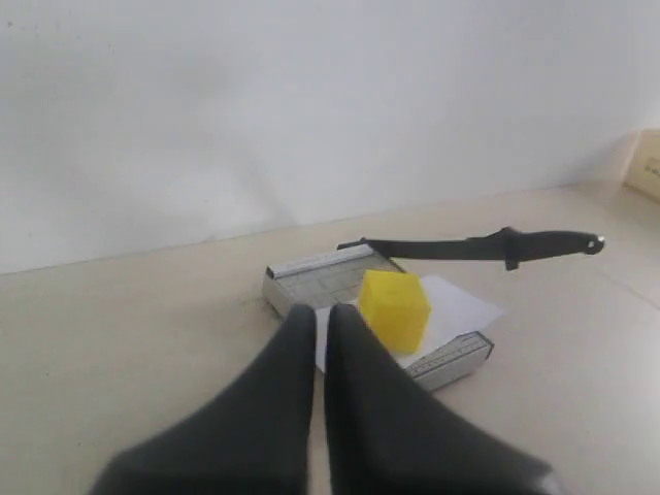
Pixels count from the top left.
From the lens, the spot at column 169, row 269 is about 660 millimetres away.
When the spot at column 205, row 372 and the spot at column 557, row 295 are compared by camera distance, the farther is the spot at column 557, row 295.
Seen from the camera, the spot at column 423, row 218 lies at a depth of 923 millimetres.
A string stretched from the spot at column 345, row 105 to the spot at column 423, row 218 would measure 289 millimetres.
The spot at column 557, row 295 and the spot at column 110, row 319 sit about 628 millimetres from each other.
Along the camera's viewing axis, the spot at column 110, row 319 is 563 millimetres out.
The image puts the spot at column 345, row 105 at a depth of 740 millimetres.
